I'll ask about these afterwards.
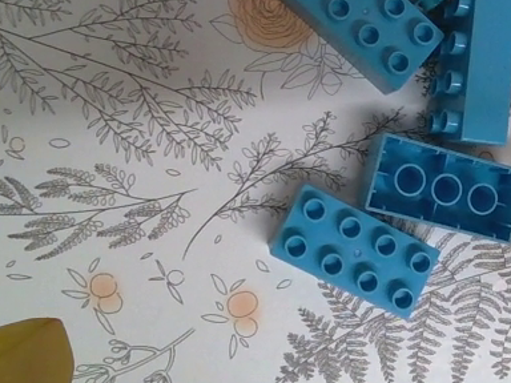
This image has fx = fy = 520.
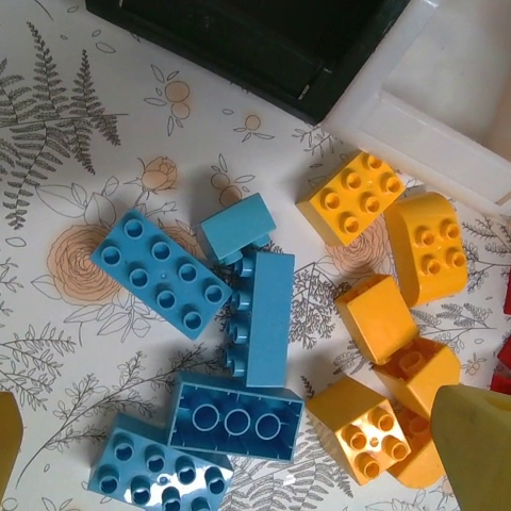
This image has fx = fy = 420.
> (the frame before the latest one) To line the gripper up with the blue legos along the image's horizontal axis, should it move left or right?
right
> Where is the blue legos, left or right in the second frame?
left
